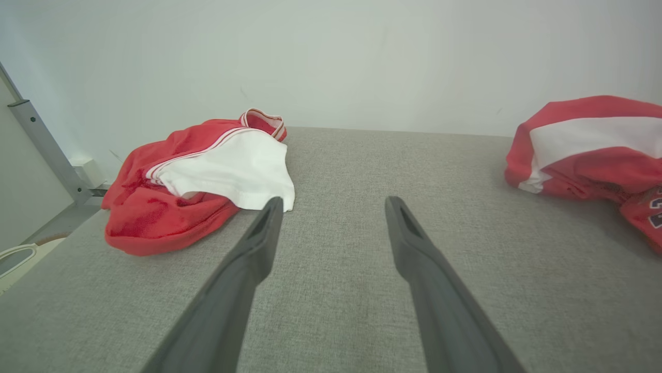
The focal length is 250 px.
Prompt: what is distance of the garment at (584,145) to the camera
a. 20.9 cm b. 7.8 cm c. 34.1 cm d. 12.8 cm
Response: a

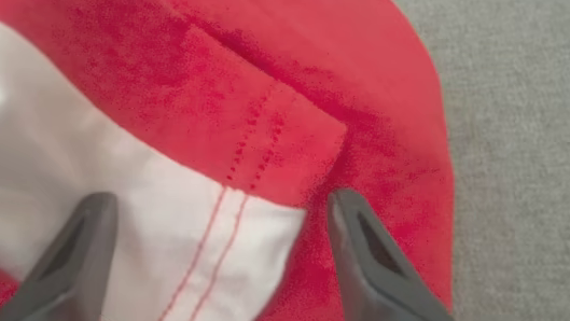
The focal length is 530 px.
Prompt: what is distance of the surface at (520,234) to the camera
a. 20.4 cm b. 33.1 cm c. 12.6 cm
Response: c

